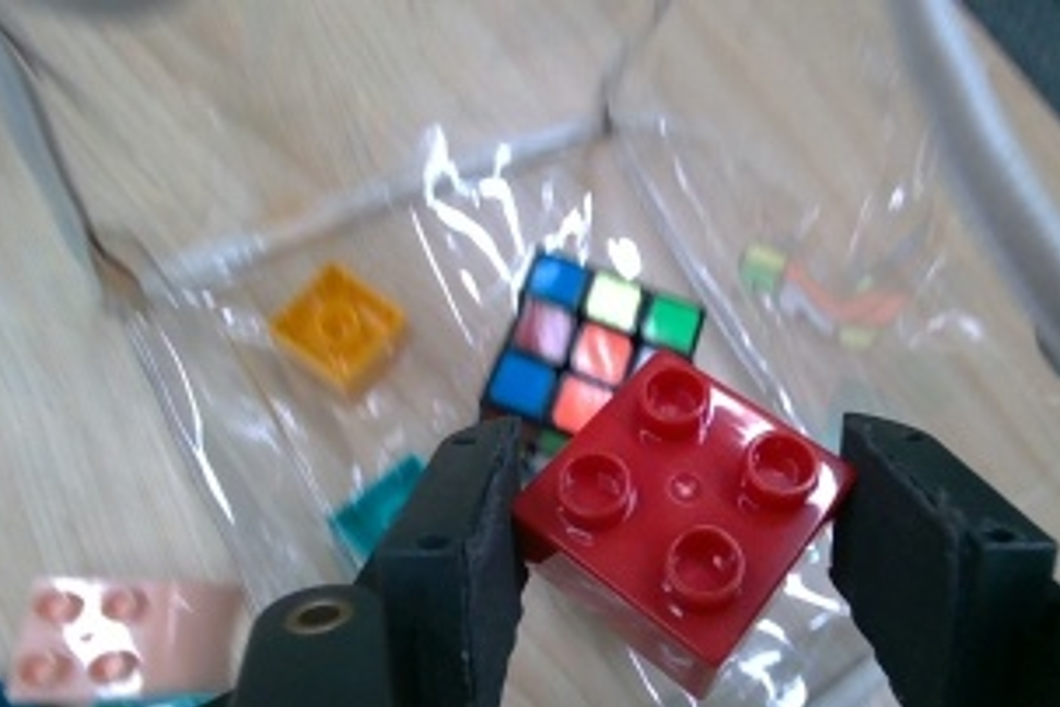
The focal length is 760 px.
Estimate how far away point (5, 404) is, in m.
0.236
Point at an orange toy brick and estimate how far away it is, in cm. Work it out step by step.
Location: (337, 327)
Edges: (299, 298), (383, 361)
Span in the image = √((383 - 299)² + (361 - 298)²) = 105 px
Actual span ≈ 3.3 cm
Depth = focal length × actual span / span in the image = 760 × 3.3 / 105 = 23.9 cm
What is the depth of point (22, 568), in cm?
22.2
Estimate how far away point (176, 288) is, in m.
0.257
